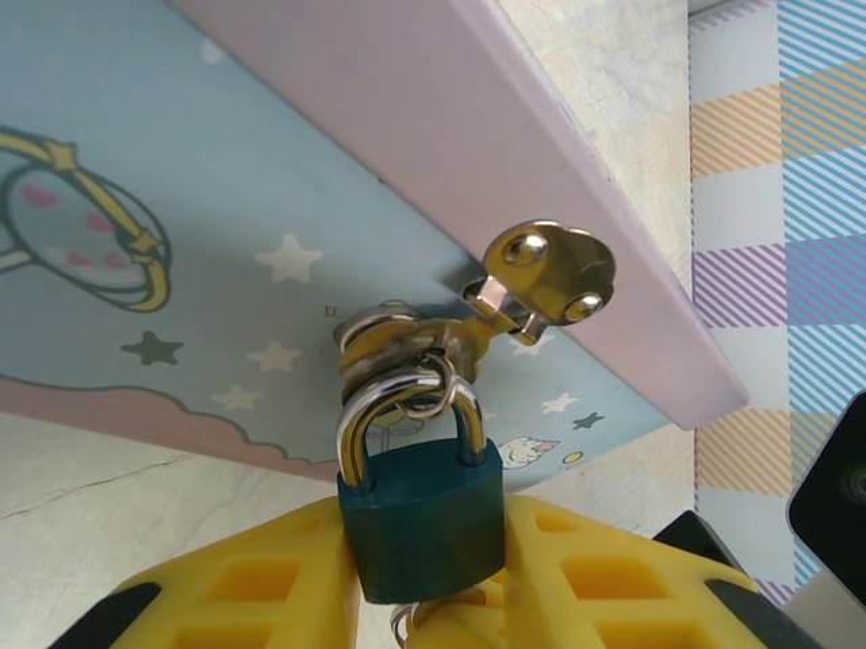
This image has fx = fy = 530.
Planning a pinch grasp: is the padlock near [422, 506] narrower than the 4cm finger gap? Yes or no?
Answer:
Yes.
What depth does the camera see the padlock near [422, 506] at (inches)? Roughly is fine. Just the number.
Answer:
3
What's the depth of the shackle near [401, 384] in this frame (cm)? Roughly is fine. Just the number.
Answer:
7
